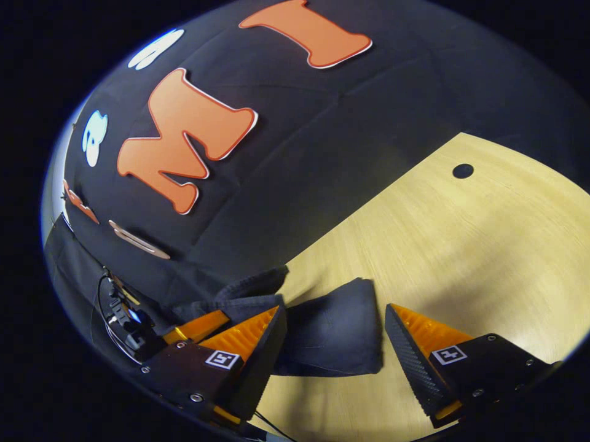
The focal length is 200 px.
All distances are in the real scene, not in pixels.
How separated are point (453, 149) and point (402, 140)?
0.16 m

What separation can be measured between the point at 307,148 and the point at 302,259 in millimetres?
383

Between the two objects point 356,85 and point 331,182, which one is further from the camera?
point 331,182

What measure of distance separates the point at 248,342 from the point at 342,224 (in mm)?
510

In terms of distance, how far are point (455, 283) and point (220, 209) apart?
55.6 centimetres

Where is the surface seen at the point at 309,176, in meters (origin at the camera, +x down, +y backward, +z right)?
(-0.123, -0.467, 0.033)

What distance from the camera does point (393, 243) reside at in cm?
37.8

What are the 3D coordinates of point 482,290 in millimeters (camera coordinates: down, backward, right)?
(119, -171, 270)

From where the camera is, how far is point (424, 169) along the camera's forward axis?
0.42 metres

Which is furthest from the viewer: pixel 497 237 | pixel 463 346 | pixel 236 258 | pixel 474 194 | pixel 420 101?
pixel 236 258

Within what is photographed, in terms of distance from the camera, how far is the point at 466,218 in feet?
0.85

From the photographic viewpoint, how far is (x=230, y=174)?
1.452 feet

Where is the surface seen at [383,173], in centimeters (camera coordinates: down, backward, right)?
(-14.5, -46.6, 22.9)

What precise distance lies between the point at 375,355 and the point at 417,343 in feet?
0.88

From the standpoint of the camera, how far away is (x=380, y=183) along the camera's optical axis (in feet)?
1.60

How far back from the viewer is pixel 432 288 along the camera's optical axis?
247 mm

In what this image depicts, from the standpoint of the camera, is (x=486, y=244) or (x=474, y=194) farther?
(x=474, y=194)

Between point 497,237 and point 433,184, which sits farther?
point 433,184

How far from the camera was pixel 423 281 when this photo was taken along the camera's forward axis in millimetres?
270

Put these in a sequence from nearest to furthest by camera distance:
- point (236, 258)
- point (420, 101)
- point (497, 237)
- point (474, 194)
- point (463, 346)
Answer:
1. point (463, 346)
2. point (497, 237)
3. point (474, 194)
4. point (420, 101)
5. point (236, 258)

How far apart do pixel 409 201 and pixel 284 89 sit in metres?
0.40

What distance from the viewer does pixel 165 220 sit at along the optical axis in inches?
19.98

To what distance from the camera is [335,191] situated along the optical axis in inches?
19.78
